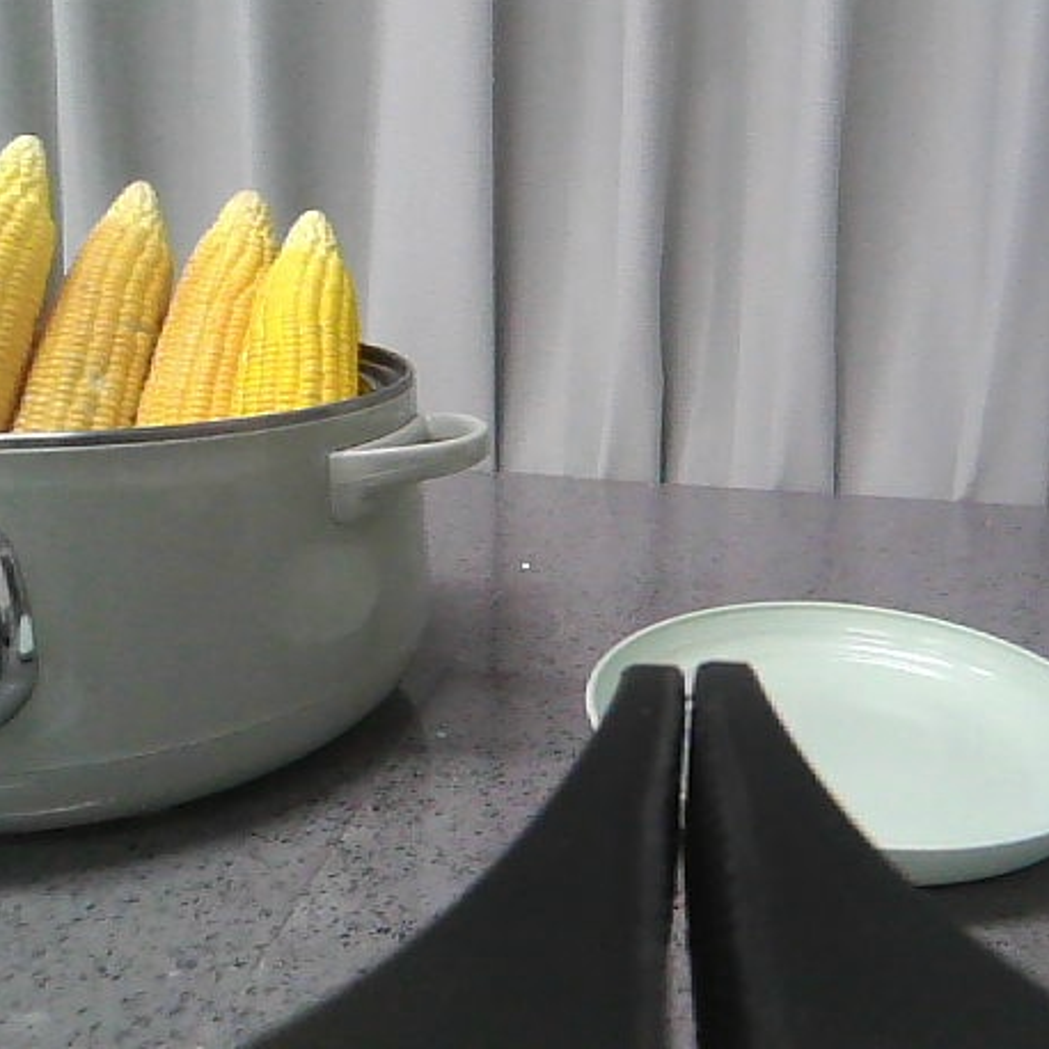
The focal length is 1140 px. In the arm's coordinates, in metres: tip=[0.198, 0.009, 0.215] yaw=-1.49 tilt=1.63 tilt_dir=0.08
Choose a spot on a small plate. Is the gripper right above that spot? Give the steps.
Small plate: at (958, 745)
Where the gripper would land: below the picture
Gap right in the picture ~ 0.111 m
Gap up in the picture ~ 0.280 m
Picture right, in the arm's axes = (cos(yaw), sin(yaw)) = (cos(-1.49), sin(-1.49)) = (0.081, -0.997)
Picture up, in the arm's axes = (-sin(yaw), cos(yaw)) = (0.997, 0.081)
Move = gap right * picture right + gap up * picture up = 0.111 * (0.081, -0.997) + 0.280 * (0.997, 0.081) = (0.288, -0.088) m
Target = tip + move = (0.198, 0.009) + (0.288, -0.088) = (0.486, -0.079) m
Distance to move = sqrt(0.288**2 + (-0.088)**2) = 0.301 m
Lined up (within 0.02 m)? 0.301 >= 0.02, so no
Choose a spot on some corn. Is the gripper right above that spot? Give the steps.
Corn: at (99, 337)
Where the gripper would land: below the picture
Gap right in the picture ~ -0.237 m
Gap up in the picture ~ 0.362 m
Picture right, in the arm's axes = (cos(yaw), sin(yaw)) = (cos(-1.49), sin(-1.49)) = (0.081, -0.997)
Picture up, in the arm's axes = (-sin(yaw), cos(yaw)) = (0.997, 0.081)
Move = gap right * picture right + gap up * picture up = -0.237 * (0.081, -0.997) + 0.362 * (0.997, 0.081) = (0.342, 0.266) m
Target = tip + move = (0.198, 0.009) + (0.342, 0.266) = (0.540, 0.275) m
Distance to move = sqrt(0.342**2 + 0.266**2) = 0.433 m
Lined up (within 0.02 m)? 0.433 >= 0.02, so no
